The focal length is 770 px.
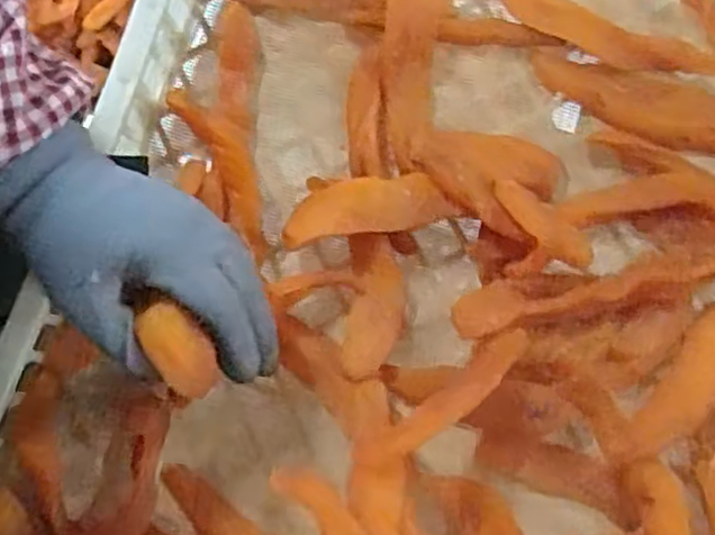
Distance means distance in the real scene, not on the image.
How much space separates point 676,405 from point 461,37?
0.235 metres

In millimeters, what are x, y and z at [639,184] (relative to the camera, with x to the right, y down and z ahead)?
(156, -46, 419)

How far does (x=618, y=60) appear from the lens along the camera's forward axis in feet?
1.440

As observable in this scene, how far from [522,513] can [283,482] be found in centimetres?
15.0

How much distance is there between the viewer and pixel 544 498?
0.411 meters

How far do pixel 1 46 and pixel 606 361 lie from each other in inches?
13.13

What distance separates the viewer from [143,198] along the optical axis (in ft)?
1.208

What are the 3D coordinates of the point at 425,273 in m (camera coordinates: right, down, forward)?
(0.040, 0.002, 0.450)

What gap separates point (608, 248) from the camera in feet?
1.421

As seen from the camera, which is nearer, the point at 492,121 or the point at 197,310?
the point at 197,310

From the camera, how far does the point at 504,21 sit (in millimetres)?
441

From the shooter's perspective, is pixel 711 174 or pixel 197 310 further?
pixel 711 174

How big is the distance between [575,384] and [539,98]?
166mm

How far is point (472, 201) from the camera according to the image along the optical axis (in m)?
0.412

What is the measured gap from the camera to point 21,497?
0.430 metres

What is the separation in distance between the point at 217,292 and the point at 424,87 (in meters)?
0.177

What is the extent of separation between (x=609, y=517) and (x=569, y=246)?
0.463 feet

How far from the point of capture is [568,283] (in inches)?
16.41

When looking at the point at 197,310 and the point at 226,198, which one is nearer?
the point at 197,310

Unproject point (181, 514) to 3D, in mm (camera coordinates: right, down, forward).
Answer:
(-94, 132, 427)

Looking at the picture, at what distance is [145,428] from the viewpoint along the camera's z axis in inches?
16.97
